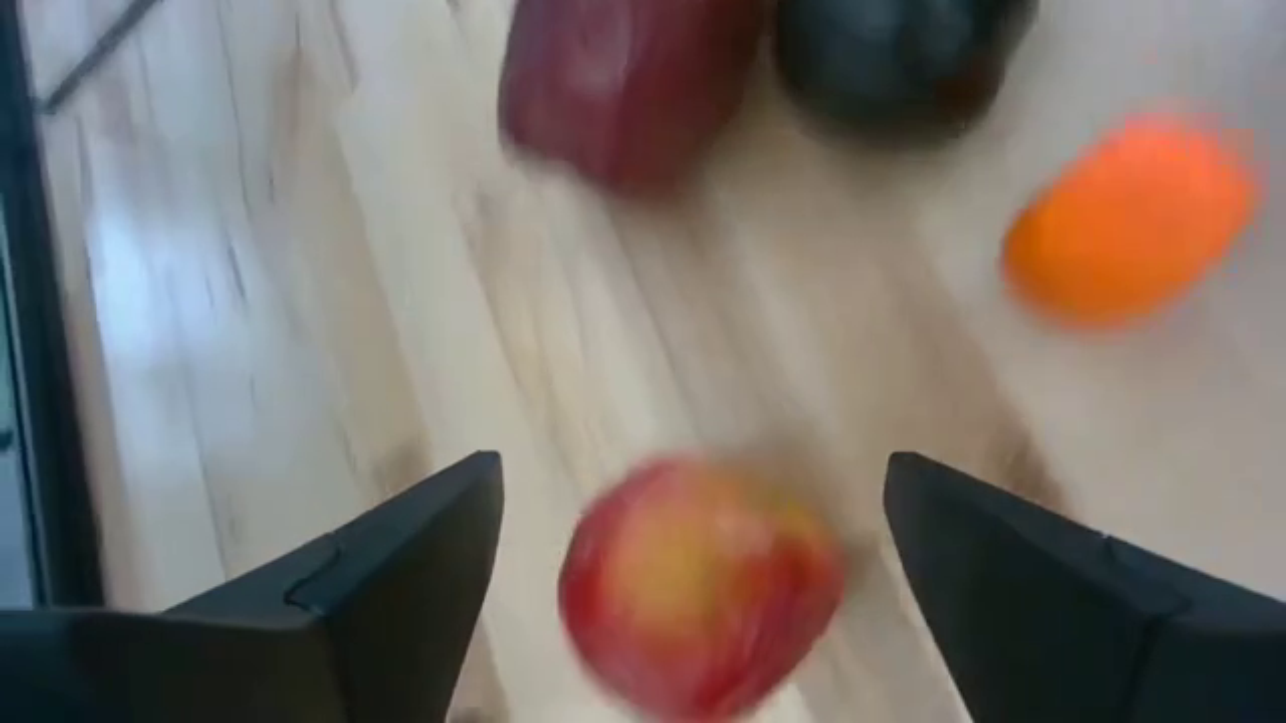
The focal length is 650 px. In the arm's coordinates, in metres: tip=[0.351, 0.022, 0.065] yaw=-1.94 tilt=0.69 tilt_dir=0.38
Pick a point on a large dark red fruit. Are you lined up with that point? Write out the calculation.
Large dark red fruit: at (623, 79)
Spot straight below the gripper: (822, 471)
Offset right in the image ≈ -0.026 m
Offset up in the image ≈ 0.091 m
Image right, in the arm's axes = (cos(yaw), sin(yaw)) = (cos(-1.94), sin(-1.94)) = (-0.361, -0.933)
Image up, in the arm's axes = (-sin(yaw), cos(yaw)) = (0.933, -0.361)
Move = offset right × image right + offset up × image up = -0.026 × (-0.361, -0.933) + 0.091 × (0.933, -0.361) = (0.094, -0.009) m
Goal = tip + move = (0.351, 0.022) + (0.094, -0.009) = (0.445, 0.013) m
Length of the move = √(0.094² + (-0.009)²) = 0.094 m
Lined up (within 0.02 m)? 0.094 ≥ 0.02, so no
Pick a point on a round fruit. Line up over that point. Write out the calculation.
Round fruit: at (1140, 217)
Spot straight below the gripper: (822, 471)
Offset right in the image ≈ 0.068 m
Offset up in the image ≈ 0.045 m
Image right, in the arm's axes = (cos(yaw), sin(yaw)) = (cos(-1.94), sin(-1.94)) = (-0.361, -0.933)
Image up, in the arm's axes = (-sin(yaw), cos(yaw)) = (0.933, -0.361)
Move = offset right × image right + offset up × image up = 0.068 × (-0.361, -0.933) + 0.045 × (0.933, -0.361) = (0.017, -0.080) m
Goal = tip + move = (0.351, 0.022) + (0.017, -0.080) = (0.368, -0.058) m
Length of the move = √(0.017² + (-0.080)²) = 0.082 m
Lined up to begin with (within 0.02 m)? 0.082 ≥ 0.02, so no
